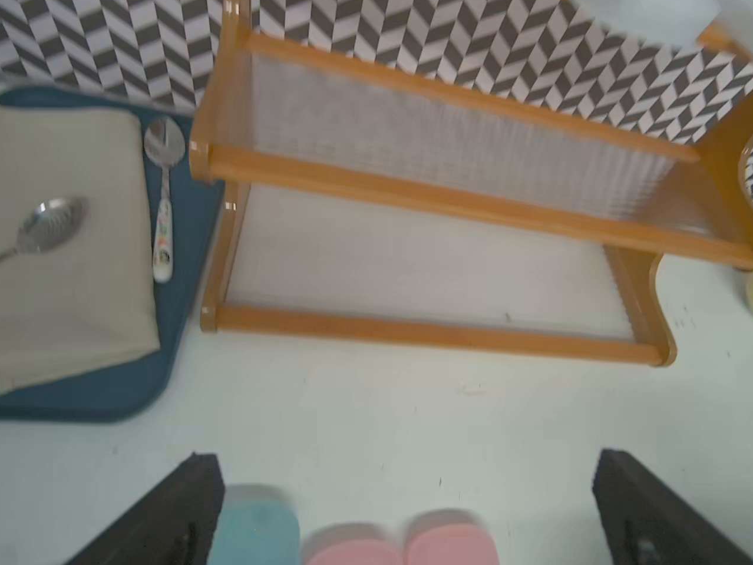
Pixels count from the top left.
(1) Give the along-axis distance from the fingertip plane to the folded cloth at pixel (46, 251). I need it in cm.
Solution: 24.0
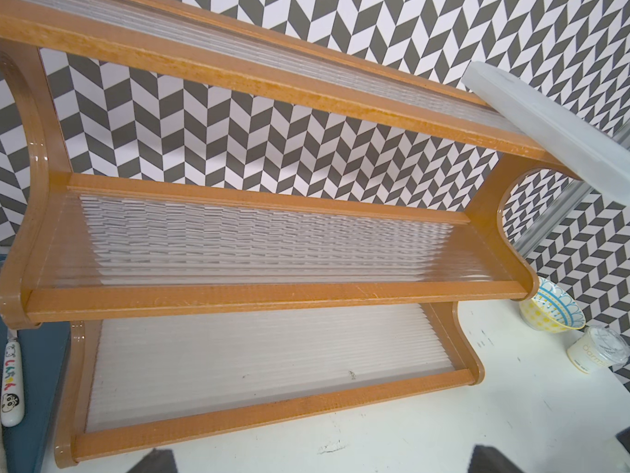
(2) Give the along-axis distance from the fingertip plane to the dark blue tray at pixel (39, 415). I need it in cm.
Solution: 14.0
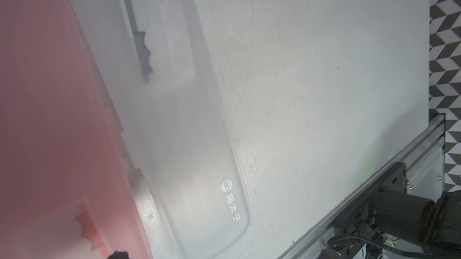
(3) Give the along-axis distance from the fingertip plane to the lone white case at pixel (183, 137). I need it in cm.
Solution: 8.9
